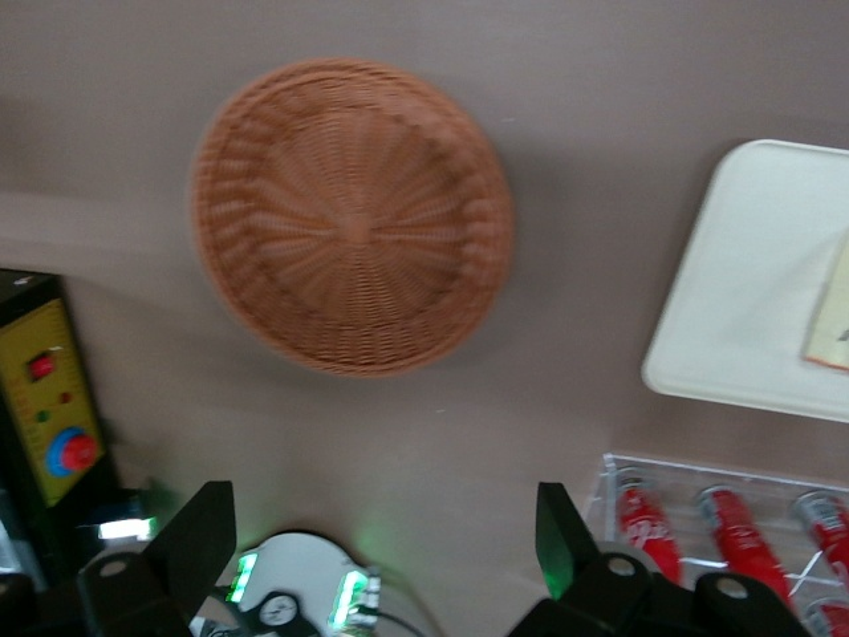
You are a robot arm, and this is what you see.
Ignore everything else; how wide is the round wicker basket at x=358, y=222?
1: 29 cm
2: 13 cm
1: 29 cm
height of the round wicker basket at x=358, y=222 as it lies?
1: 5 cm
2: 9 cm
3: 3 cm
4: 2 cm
1: 5 cm
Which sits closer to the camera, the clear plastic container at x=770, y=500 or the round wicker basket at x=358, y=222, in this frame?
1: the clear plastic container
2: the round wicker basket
2: the round wicker basket
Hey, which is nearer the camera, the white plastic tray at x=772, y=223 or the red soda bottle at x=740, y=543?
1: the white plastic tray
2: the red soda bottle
1: the white plastic tray
